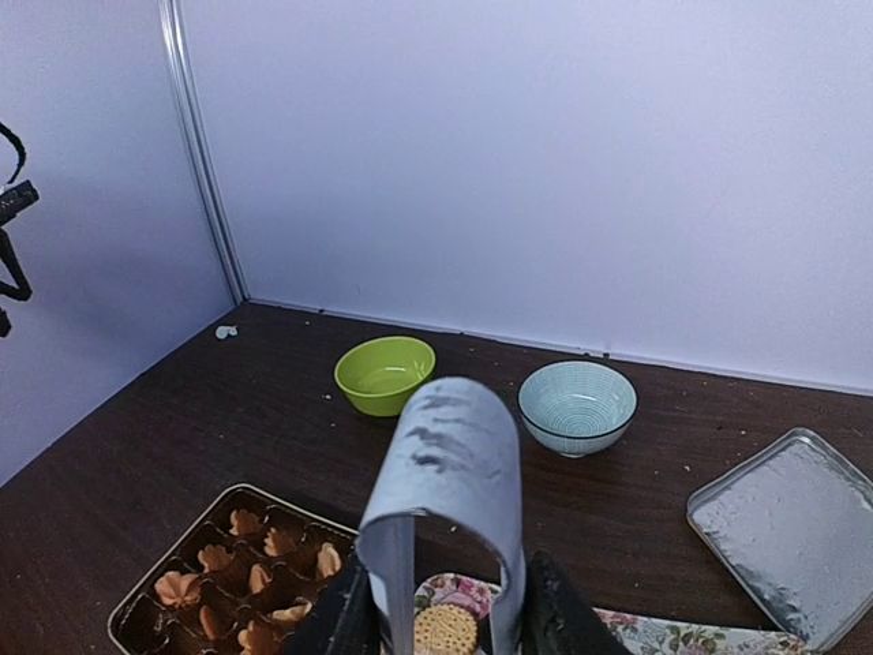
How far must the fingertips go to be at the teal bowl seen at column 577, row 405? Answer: I estimate 0.379 m.
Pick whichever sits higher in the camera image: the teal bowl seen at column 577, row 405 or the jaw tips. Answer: The teal bowl seen at column 577, row 405 is higher in the camera image.
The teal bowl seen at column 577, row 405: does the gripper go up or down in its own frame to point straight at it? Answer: Move the gripper down.
